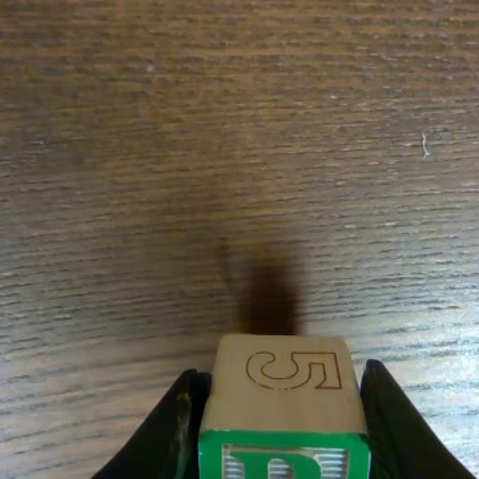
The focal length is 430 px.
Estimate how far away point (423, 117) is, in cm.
10.3
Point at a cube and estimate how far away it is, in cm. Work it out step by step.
Pixel: (282, 430)
Endpoints: (205, 406), (361, 406)
Apparent size = 361 - 205 = 156 px
Actual size ≈ 2.9 cm
Depth = focal length * actual size / apparent size = 430 * 2.9 / 156 = 8.0 cm
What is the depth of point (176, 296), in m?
0.11
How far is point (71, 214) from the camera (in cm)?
10.0
